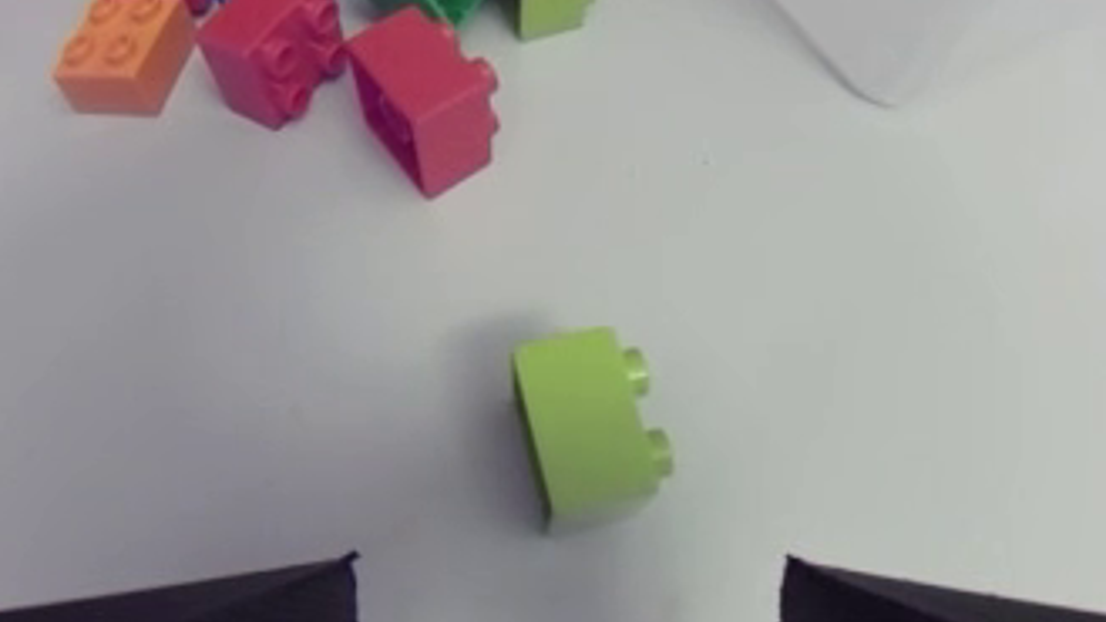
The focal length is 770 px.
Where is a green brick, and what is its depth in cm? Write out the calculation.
Location: (603, 458)
Edges: (572, 334), (615, 514)
Span in pixels = sqrt((615 - 572)^2 + (514 - 334)^2) = 185 px
Real span: about 3.3 cm
Distance = focal length * real span / span in pixels = 770 * 3.3 / 185 = 13.7 cm
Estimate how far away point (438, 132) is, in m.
0.158
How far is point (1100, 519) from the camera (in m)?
0.167
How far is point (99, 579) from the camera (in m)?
0.145
